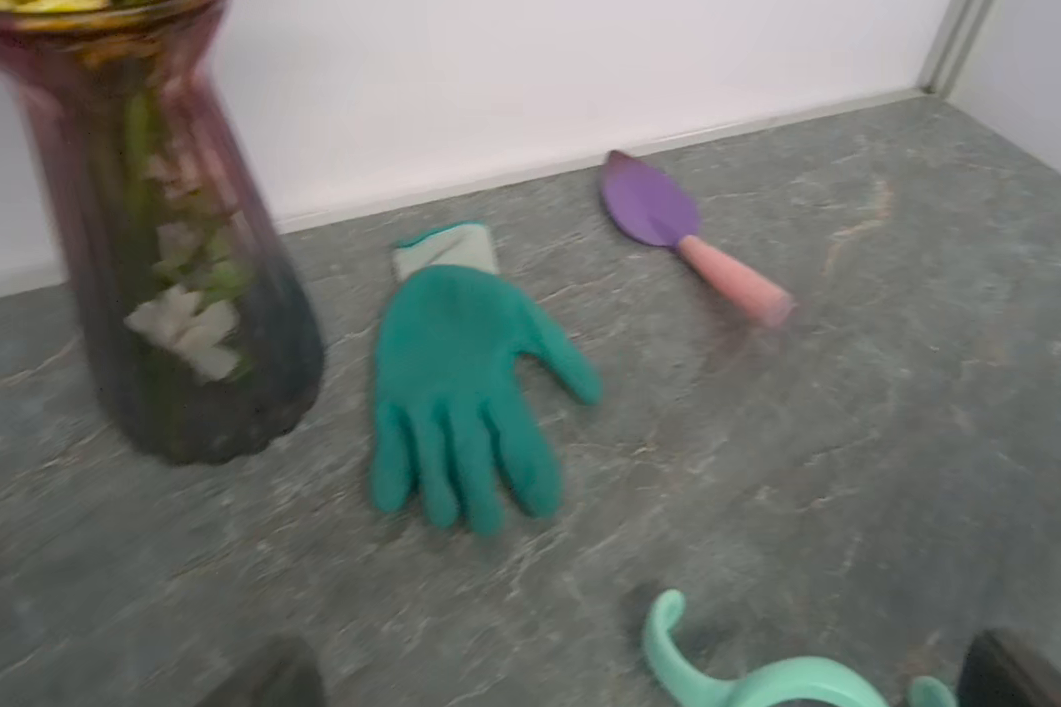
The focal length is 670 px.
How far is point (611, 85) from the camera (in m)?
0.59
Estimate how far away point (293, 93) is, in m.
0.45
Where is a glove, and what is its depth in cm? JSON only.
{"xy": [462, 322], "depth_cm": 40.4}
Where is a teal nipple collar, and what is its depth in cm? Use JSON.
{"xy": [715, 702], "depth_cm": 26.0}
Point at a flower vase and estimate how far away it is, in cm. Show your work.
Position in the image: (195, 314)
Edges: (77, 12), (287, 431)
Apparent size = √((287 - 77)² + (431 - 12)²) = 469 px
Real size ≈ 19.9 cm
Distance from the camera = focal length × real size / apparent size = 670 × 19.9 / 469 = 28.4 cm
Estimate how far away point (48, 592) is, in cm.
28.5
